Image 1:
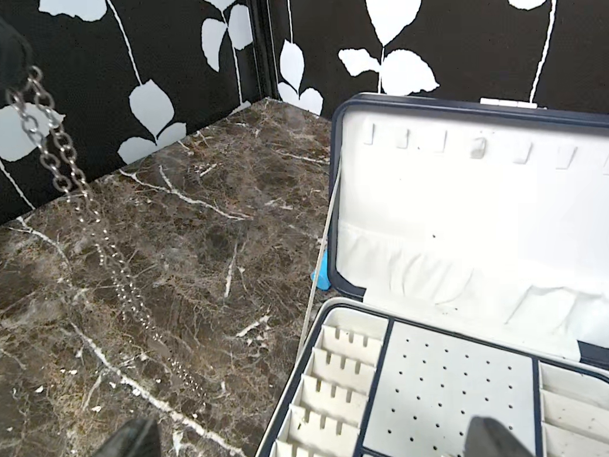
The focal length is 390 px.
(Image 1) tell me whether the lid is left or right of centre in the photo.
right
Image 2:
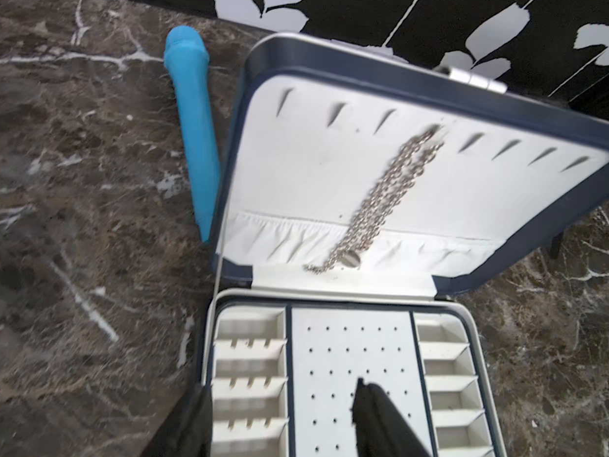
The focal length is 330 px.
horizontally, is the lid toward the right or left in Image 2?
right
